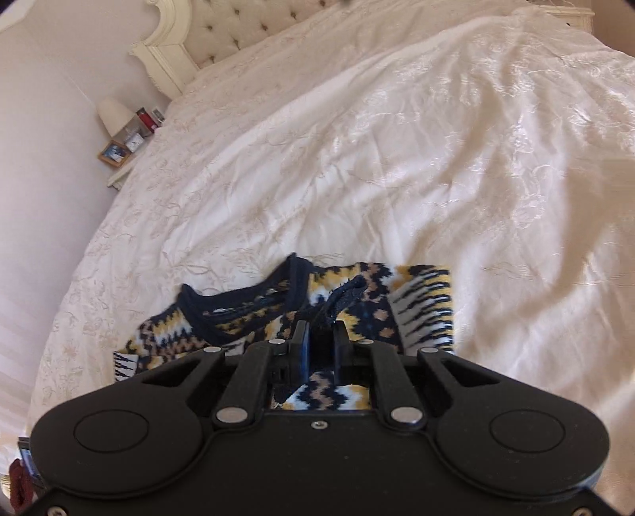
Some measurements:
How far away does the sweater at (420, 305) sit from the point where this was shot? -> 23.7 centimeters
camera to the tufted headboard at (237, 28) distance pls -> 108.8 centimeters
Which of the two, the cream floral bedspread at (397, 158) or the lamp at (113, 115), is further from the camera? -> The lamp
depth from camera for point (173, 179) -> 68.2 centimeters
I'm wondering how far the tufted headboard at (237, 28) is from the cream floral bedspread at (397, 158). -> 135.5 centimeters
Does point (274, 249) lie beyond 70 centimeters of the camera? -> No
